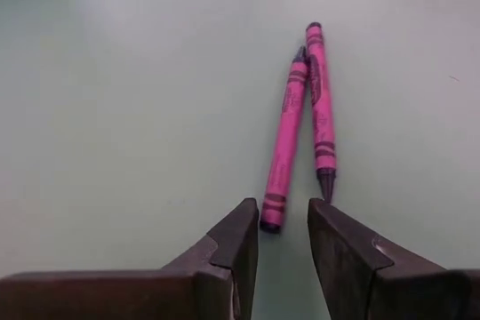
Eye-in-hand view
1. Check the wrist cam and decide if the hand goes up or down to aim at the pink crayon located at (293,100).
Up, as the camera sees it.
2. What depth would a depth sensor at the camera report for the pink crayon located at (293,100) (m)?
Approximately 0.127m.
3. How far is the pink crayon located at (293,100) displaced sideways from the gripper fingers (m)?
For the pink crayon located at (293,100): 0.006m right.
